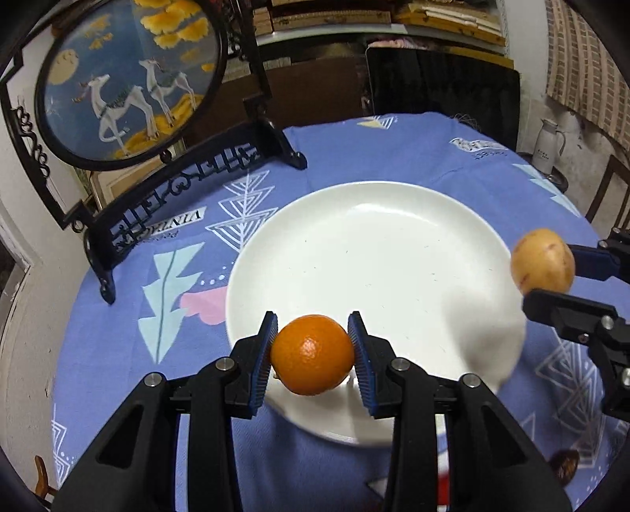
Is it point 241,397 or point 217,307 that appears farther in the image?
point 217,307

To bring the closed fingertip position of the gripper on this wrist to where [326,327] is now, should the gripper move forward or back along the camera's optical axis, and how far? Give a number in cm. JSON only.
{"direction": "back", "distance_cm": 3.3}

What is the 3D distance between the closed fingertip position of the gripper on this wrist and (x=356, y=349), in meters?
0.038

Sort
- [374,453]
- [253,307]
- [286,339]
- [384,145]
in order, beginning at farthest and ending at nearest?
1. [384,145]
2. [253,307]
3. [374,453]
4. [286,339]

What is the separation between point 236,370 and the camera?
75mm

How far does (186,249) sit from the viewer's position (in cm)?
29.5

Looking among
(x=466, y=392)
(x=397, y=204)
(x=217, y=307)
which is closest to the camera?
(x=466, y=392)

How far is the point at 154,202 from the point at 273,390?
33.6cm

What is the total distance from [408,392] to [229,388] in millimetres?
57

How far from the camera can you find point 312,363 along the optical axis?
0.086 meters

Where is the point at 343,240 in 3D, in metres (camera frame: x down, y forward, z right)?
(-0.019, 0.247, 0.033)

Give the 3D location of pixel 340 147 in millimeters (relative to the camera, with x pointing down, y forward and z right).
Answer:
(-207, 414, 52)

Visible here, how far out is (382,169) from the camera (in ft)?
1.116

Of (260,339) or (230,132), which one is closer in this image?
(260,339)

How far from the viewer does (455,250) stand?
0.696ft

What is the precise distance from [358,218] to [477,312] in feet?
0.518

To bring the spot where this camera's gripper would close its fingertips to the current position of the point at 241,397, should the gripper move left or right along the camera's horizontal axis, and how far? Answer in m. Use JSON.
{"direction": "left", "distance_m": 0.022}

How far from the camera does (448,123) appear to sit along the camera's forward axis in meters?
0.439

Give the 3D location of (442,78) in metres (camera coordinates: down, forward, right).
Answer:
(-1.381, 1.265, 1.005)

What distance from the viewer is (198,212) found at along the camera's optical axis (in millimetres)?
354

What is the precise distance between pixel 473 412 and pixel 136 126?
1.379 feet

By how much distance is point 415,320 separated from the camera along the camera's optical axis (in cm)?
18.0

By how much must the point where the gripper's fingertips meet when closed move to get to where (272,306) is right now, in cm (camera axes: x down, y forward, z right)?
(0.6, 7.4, -3.4)

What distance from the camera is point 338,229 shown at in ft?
0.842

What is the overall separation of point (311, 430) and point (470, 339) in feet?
0.455

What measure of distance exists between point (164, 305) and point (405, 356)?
252 millimetres
